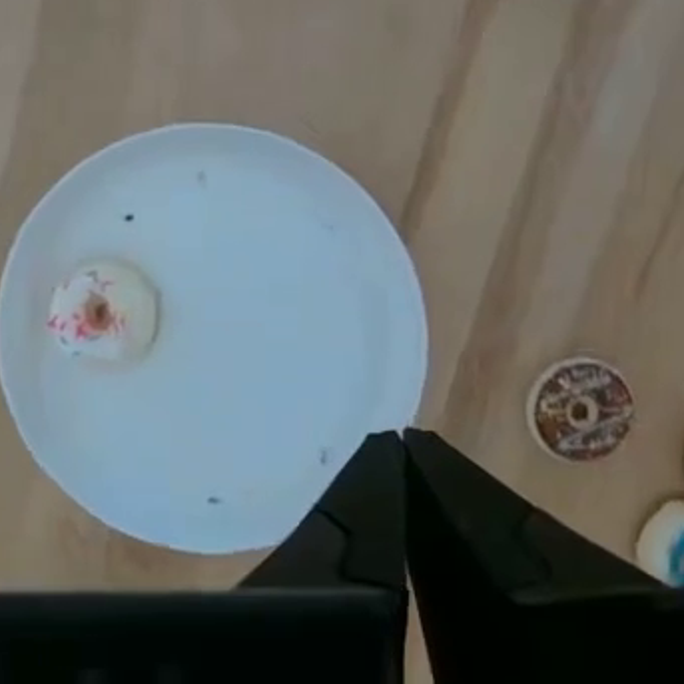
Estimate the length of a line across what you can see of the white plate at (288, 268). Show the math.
True span ≈ 20.0 cm
Edge pixels: (47, 474), (359, 186)
Apparent span = √((359 - 47)² + (474 - 186)²) = 425 px
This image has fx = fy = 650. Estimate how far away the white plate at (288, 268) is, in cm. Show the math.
Distance = focal length · true span / apparent span = 650 · 20.0 / 425 = 30.6 cm
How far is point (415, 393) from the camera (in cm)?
29.6
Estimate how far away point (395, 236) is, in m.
0.286
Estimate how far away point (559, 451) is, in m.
0.312
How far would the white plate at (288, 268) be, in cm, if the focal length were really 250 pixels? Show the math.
Distance = focal length · true span / apparent span = 250 · 20.0 / 425 = 11.8 cm
